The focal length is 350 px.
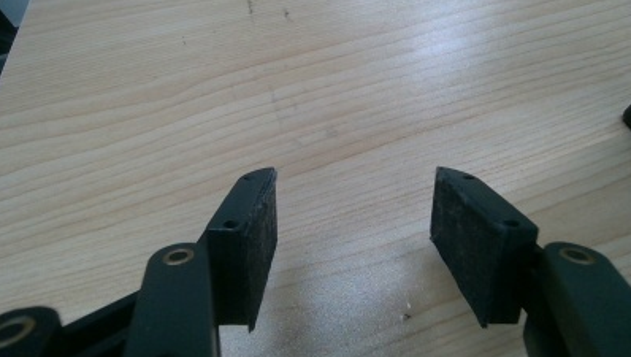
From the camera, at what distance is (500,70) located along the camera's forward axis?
16.9 centimetres

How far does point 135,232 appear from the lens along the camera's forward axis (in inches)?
5.39

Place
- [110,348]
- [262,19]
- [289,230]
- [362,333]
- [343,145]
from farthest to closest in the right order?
1. [262,19]
2. [343,145]
3. [289,230]
4. [362,333]
5. [110,348]

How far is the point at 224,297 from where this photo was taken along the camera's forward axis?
2.94 inches

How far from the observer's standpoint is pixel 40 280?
129 mm

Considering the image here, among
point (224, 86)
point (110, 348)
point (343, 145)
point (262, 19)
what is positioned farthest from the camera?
point (262, 19)

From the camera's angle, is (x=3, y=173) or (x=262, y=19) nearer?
(x=3, y=173)

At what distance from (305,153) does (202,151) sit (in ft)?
0.156

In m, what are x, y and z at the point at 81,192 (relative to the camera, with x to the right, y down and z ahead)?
(-0.102, 0.006, 0.150)

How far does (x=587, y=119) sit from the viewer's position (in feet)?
0.482

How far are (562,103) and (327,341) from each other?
14.5 centimetres

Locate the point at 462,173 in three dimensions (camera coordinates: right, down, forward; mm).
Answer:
(40, -1, 92)

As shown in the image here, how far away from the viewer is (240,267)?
0.238 ft

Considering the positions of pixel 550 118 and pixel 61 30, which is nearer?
pixel 550 118

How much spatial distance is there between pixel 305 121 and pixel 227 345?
97 millimetres

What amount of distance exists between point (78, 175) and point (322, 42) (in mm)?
140

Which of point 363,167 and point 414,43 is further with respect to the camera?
point 414,43

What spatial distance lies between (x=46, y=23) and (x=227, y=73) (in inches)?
5.82

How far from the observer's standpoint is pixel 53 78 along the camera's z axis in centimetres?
19.7

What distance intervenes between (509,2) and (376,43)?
0.286 ft

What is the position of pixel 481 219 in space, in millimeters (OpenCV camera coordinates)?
(36, 9, 74)

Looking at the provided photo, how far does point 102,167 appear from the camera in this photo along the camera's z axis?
15.7cm

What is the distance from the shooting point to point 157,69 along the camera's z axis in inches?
7.59
